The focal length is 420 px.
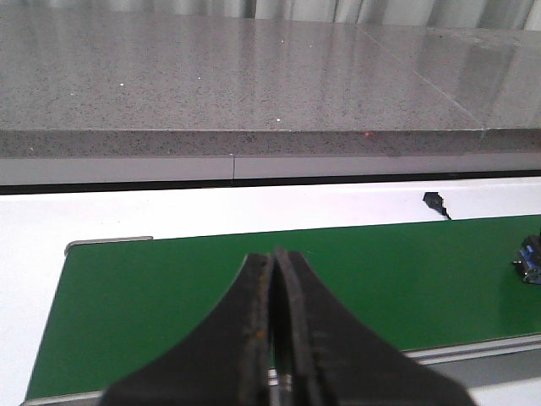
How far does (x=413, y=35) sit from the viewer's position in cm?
109.0

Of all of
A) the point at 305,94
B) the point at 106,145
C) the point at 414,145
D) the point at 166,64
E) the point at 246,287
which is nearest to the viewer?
the point at 246,287

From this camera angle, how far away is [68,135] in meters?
0.531

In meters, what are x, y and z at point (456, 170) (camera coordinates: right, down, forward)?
(0.296, -0.025, 0.670)

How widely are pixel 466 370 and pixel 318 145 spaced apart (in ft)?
1.083

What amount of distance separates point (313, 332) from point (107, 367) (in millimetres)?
281

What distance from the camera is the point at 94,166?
568 mm

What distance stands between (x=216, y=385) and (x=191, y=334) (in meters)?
0.019

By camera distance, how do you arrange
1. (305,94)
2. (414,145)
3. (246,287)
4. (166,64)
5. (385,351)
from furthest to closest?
(166,64)
(305,94)
(414,145)
(246,287)
(385,351)

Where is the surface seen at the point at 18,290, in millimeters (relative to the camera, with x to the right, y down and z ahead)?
(-260, 108, 433)

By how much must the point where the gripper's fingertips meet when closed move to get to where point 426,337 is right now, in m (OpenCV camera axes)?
(0.127, 0.090, 0.227)

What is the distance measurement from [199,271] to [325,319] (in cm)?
32.1

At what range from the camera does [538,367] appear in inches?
15.39

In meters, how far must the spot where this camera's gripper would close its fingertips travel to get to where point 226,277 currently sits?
0.271

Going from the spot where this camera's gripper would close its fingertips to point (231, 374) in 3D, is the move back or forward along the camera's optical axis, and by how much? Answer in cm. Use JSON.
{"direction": "back", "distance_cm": 5.9}

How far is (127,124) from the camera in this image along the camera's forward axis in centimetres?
54.9

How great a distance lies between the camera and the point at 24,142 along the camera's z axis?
52.7cm

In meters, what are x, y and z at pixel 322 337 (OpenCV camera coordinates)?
(0.009, 0.025, 0.070)

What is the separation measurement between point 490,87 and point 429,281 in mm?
545

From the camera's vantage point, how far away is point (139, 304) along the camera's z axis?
34.9cm

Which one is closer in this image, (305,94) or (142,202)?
(142,202)

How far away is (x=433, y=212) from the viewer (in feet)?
1.996

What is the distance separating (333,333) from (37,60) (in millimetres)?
794

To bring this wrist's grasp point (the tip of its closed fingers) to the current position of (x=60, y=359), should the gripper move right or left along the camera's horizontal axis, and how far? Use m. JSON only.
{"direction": "left", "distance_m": 0.151}

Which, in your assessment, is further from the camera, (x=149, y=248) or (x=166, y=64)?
(x=166, y=64)

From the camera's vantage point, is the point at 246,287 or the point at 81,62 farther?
the point at 81,62

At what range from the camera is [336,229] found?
449mm
